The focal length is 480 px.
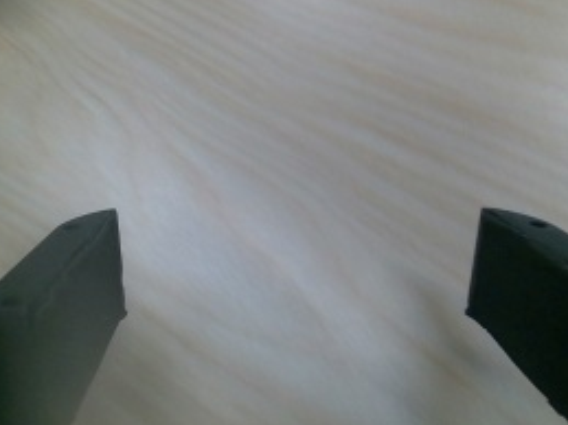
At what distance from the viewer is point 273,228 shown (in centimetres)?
12.6

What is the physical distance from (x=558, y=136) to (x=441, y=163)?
0.036 m

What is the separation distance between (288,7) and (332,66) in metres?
0.031

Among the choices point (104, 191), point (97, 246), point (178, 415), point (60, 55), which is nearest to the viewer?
point (97, 246)

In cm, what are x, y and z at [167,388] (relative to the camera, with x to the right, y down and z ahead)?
(-2.6, 4.0, 10.6)

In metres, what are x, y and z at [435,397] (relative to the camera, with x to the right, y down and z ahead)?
(0.033, 0.041, 0.107)

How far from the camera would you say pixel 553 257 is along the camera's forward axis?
7.5 cm

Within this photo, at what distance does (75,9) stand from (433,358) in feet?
0.527

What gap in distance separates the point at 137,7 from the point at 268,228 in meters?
0.099

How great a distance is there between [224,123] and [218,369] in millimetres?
71

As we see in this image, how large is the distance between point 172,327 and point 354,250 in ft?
0.161

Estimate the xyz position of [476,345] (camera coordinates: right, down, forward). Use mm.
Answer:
(44, 31, 113)

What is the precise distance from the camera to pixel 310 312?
0.116 metres

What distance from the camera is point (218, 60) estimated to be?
154mm

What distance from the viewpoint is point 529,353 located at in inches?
3.14

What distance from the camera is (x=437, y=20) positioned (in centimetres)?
16.3

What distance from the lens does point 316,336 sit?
4.44 inches

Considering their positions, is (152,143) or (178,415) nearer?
(178,415)

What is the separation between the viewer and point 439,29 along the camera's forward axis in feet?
0.529

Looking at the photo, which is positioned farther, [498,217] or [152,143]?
[152,143]

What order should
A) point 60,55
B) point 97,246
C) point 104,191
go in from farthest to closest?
point 60,55 → point 104,191 → point 97,246

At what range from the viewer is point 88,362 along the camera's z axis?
0.075 meters

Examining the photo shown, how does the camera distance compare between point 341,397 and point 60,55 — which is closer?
point 341,397
